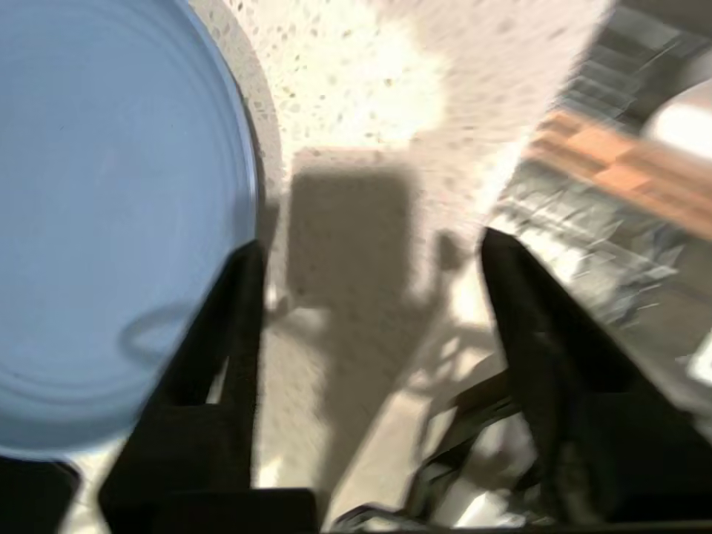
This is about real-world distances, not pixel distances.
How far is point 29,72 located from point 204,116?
7.8cm

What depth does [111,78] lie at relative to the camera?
18.4 cm

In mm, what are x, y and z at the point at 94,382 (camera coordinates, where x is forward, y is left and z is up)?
(198, 111, -49)

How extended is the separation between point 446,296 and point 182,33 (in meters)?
0.14

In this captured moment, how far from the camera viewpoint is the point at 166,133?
18.3 centimetres

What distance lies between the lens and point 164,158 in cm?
18.5

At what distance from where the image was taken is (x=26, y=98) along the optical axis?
0.19 metres

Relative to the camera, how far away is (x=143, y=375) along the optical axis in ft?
0.63

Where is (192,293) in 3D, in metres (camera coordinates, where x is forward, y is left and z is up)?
(0.186, 0.065, -0.010)

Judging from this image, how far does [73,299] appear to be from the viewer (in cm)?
19.6

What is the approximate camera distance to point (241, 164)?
0.18 metres

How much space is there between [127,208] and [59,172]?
3.4cm

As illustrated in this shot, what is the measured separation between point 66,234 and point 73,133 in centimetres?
4.1

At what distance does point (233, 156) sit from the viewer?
6.99 inches
